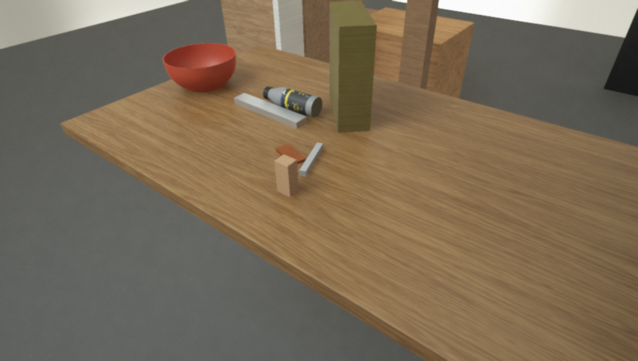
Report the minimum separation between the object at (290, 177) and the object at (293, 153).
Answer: 57mm
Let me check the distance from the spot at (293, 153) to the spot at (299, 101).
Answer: 161mm
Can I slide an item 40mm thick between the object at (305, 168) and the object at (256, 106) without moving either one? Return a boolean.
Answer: True
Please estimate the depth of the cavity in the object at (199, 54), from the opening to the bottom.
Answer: 75mm
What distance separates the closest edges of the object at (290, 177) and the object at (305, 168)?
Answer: 35mm
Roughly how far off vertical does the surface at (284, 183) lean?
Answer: 0 degrees
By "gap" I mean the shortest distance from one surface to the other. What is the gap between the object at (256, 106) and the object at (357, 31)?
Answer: 62mm
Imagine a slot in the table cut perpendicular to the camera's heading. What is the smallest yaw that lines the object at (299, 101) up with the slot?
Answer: 34 degrees
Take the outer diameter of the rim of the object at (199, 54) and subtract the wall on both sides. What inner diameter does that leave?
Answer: 171mm
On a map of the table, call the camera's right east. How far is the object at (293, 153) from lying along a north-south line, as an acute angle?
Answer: 33 degrees
